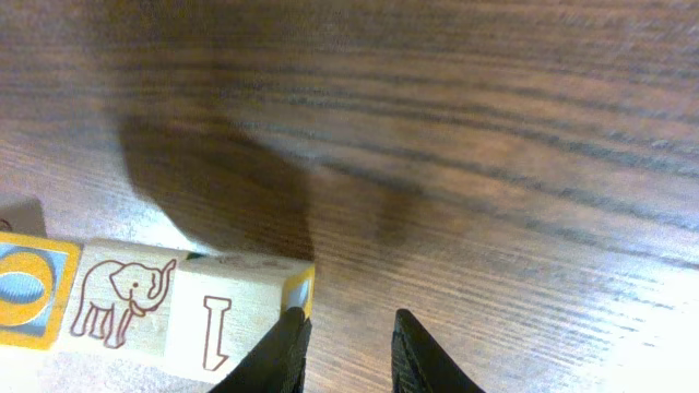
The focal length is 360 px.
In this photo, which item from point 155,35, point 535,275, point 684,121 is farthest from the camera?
point 155,35

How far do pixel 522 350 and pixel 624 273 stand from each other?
0.035 metres

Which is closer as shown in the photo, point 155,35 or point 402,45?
point 402,45

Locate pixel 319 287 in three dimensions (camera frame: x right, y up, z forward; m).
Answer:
(-0.009, -0.032, 0.123)

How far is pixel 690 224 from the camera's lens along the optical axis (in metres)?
0.079

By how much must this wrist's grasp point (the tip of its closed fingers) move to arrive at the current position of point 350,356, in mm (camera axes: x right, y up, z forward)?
(2, -23, 33)

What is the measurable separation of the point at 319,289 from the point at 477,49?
0.088 meters

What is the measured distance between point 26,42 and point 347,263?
15.4 centimetres

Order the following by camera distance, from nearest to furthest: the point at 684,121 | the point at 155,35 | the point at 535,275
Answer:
the point at 684,121, the point at 535,275, the point at 155,35

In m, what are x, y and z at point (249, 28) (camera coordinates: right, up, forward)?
(-0.029, 0.049, 0.104)

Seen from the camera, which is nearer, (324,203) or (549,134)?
(549,134)

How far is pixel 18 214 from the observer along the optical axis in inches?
7.07

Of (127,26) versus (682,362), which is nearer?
(682,362)

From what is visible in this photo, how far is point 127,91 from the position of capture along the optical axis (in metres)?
0.128

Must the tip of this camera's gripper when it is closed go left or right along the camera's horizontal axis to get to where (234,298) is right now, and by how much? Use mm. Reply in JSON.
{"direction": "left", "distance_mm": 29}

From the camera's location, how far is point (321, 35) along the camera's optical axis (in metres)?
0.097

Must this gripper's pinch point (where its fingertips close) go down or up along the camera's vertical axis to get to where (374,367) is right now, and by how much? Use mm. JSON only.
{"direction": "down", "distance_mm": 26}

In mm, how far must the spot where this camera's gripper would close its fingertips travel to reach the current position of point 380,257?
25

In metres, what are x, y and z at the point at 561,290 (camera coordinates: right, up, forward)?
(0.058, -0.026, 0.094)

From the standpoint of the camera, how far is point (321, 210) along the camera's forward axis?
0.113 m

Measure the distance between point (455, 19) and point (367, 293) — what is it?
0.083 metres

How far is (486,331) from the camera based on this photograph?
10.5 cm

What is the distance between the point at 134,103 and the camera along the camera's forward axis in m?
0.129

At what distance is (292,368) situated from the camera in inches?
3.10

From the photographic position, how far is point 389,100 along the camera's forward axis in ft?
0.314

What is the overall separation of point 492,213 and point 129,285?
10.2 cm

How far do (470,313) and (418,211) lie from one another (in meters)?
0.035
